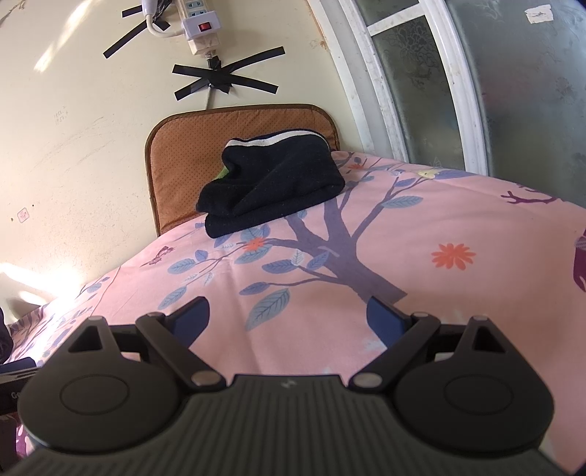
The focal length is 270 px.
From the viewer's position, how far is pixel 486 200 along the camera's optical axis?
8.08 inches

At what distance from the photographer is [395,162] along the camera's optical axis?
370mm

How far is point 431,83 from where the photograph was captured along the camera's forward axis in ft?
1.194

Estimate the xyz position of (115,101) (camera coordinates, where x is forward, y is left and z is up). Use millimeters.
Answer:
(386, 308, 239)

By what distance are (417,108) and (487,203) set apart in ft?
1.038

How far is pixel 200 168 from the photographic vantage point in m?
0.463

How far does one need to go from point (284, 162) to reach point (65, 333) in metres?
0.408

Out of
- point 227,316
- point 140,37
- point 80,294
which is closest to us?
point 227,316

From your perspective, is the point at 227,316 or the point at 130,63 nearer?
the point at 227,316

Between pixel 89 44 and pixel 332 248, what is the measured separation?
56.2 centimetres

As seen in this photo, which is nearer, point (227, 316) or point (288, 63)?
point (227, 316)

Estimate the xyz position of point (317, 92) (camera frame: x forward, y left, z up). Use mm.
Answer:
(508, -66, 288)

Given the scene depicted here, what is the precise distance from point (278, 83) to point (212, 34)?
0.534 ft

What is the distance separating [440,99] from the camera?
1.205ft

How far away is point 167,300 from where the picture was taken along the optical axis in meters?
0.266

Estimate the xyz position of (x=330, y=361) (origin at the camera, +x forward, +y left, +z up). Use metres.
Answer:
(0.139, -0.025, -0.070)

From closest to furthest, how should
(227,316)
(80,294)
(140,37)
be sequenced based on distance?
(227,316) < (140,37) < (80,294)

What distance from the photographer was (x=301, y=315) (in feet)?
0.590

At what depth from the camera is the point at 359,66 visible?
47.4 centimetres

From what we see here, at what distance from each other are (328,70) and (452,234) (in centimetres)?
46.5

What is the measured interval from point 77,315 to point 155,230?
0.220 m

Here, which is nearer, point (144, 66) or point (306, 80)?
point (144, 66)

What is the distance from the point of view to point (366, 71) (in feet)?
1.576
